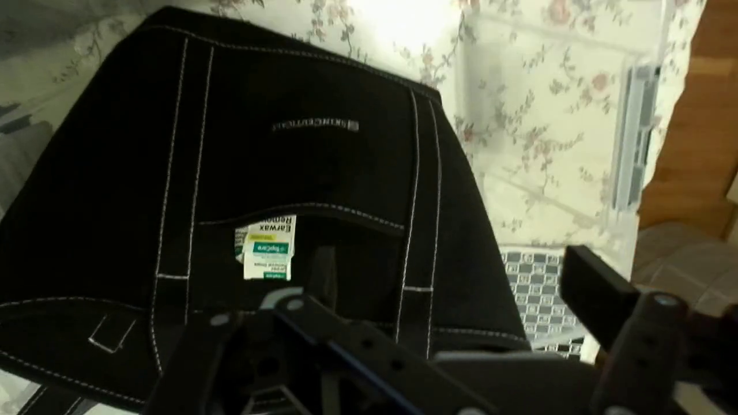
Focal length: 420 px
Would the spot at pixel (381,155) be farther from the viewpoint than the spot at pixel (422,381)?
Answer:
Yes.
What distance is the spot at pixel (482,185) from the camera at? Reply in plain English.
Answer:
It's roughly 61.2 cm from the lens.
As seen in the photo, which lies farther from the camera: the spot at pixel (194,172) or the spot at pixel (524,152)? Reply in plain English.
Answer:
It's the spot at pixel (524,152).
